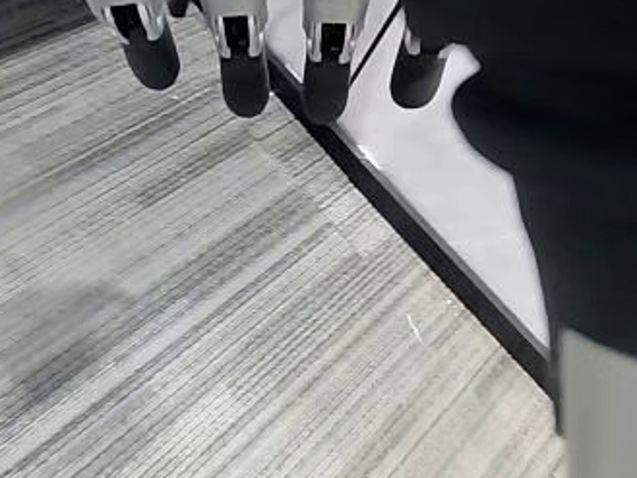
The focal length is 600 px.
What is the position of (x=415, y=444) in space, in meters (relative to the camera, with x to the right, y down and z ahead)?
(0.103, 0.220, 0.676)

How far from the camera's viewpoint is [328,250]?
28.58 inches

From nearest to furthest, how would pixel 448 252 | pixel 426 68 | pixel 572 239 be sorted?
pixel 572 239, pixel 426 68, pixel 448 252

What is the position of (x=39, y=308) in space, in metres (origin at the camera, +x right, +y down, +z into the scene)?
(-0.275, 0.068, 0.594)

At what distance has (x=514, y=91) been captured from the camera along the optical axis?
0.215 feet

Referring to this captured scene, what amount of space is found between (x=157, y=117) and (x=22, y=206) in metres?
0.184

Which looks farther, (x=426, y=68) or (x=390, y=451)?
(x=390, y=451)

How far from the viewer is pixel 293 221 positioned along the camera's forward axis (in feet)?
2.375

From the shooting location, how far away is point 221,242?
682 millimetres

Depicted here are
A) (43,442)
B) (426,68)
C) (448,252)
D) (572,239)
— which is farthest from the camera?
(448,252)

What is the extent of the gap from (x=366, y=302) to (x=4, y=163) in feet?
1.407

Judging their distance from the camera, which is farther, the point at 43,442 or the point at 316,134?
the point at 316,134

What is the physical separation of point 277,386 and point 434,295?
0.232 meters

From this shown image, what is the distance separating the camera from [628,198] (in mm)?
61

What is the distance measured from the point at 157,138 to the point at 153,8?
58.4 centimetres

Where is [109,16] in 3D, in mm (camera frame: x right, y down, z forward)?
(-49, -52, 136)

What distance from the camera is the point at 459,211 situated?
27.79 inches

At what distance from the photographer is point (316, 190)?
0.751 metres

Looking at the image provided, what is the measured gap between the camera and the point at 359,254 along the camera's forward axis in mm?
741

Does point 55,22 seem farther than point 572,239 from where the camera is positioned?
Yes

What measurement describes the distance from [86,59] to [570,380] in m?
0.733

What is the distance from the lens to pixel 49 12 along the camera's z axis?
710 mm

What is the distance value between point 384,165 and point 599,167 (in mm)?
702
